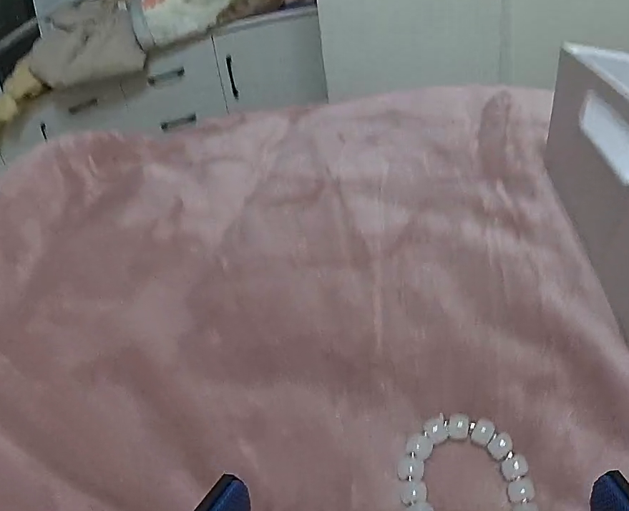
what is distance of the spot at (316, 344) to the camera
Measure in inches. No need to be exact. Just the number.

8

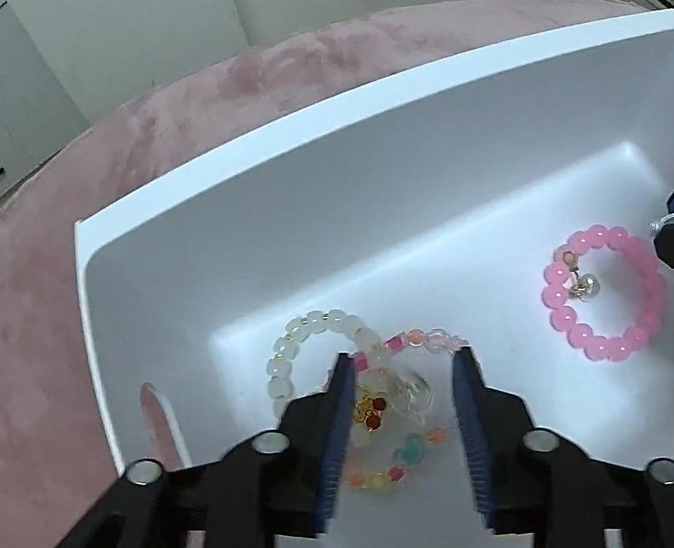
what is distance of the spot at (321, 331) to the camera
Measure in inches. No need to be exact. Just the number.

8

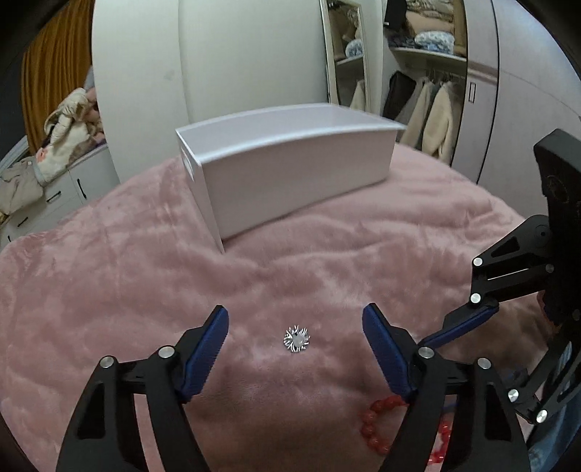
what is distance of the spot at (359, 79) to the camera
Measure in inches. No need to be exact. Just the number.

61

